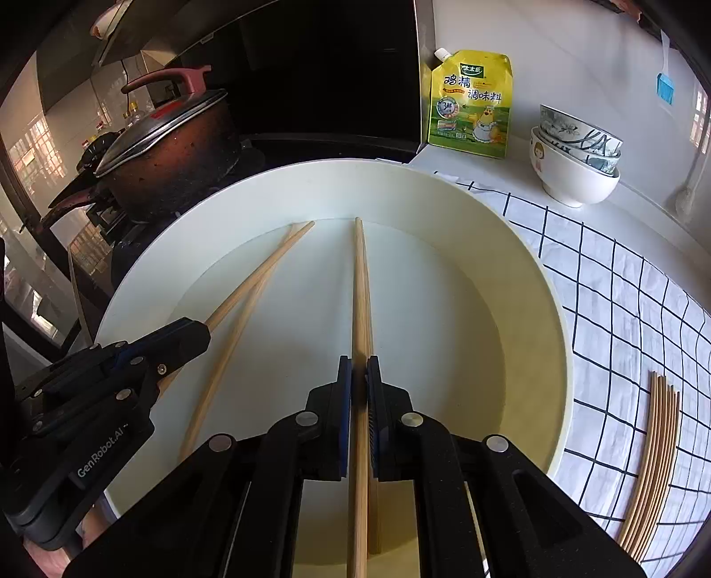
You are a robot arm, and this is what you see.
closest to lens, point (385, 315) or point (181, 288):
Point (385, 315).
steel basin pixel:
Not in the image.
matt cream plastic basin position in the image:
(525, 267)
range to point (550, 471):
6.7 cm.
